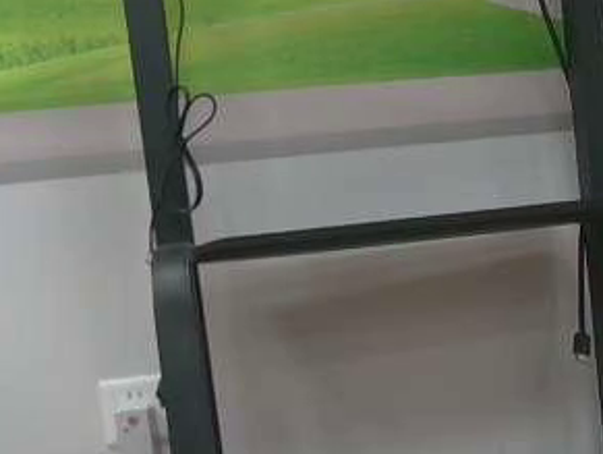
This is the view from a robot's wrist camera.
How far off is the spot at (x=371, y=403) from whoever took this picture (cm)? Roughly 107.1 centimetres
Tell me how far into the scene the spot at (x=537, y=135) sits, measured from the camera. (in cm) Roughly 109.3 centimetres
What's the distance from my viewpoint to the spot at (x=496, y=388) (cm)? Roughly 107.8 centimetres
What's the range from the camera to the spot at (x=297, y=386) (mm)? Roughly 1069 millimetres
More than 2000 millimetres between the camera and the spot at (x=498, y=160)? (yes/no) No
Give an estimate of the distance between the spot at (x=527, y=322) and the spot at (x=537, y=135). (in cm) Roughly 25.6 centimetres
